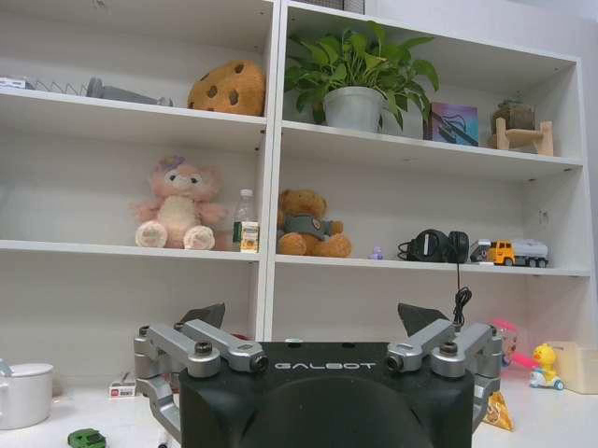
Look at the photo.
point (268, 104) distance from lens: 944mm
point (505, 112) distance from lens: 1227mm
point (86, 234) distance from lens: 1034mm
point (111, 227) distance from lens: 1050mm
